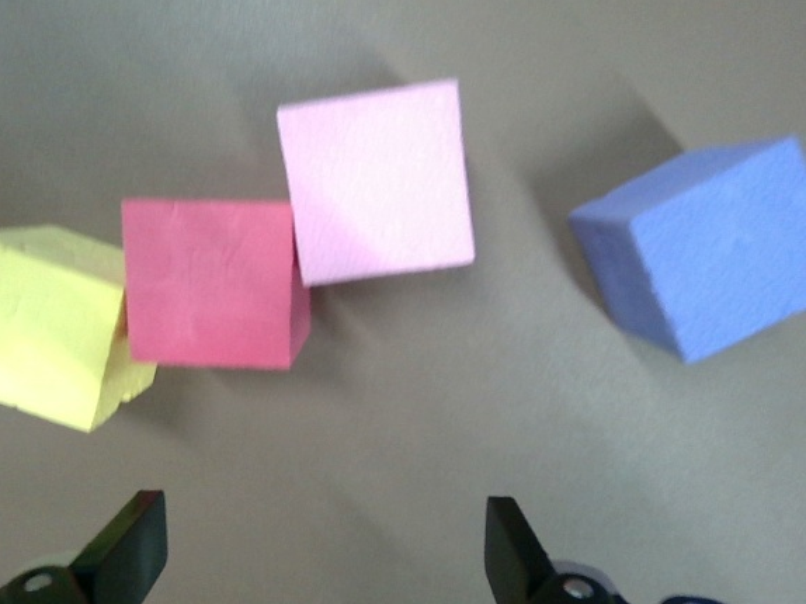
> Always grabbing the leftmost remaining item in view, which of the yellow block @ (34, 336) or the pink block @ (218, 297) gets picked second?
the pink block
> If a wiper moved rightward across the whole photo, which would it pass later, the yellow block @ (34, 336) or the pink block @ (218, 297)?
the pink block
